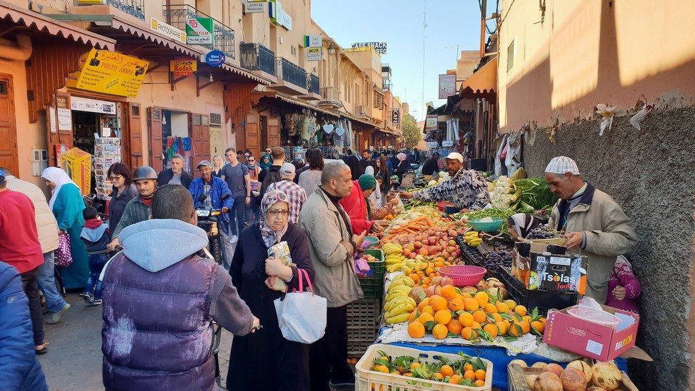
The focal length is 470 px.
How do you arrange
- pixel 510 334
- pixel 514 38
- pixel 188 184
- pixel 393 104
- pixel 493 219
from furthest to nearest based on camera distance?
pixel 393 104 → pixel 514 38 → pixel 188 184 → pixel 493 219 → pixel 510 334

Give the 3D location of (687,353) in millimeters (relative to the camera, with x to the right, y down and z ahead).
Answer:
(2242, 1039, 3094)

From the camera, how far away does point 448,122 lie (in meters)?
33.8

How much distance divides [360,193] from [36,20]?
16.7 ft

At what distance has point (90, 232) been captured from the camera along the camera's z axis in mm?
6383

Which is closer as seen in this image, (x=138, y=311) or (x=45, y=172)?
(x=138, y=311)

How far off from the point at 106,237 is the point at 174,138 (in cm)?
730

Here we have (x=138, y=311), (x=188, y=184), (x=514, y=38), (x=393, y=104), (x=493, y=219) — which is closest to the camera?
(x=138, y=311)

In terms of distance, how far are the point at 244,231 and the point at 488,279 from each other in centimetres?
227

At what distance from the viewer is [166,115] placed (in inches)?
524

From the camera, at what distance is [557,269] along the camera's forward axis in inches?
131

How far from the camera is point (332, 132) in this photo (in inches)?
1182

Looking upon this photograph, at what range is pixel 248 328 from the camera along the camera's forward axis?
8.45 ft

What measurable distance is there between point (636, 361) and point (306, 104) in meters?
20.1

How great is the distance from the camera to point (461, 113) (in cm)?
2517

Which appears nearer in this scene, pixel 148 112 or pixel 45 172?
pixel 45 172

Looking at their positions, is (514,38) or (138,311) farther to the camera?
(514,38)

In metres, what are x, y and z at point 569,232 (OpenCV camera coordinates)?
(1.83, 0.30, 3.86)

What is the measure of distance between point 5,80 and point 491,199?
313 inches

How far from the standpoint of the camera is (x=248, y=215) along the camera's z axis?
10.9 metres

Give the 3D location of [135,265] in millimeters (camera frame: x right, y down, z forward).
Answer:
(-1028, 337, 2277)

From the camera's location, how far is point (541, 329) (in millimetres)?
3279

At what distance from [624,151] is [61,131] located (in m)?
8.91
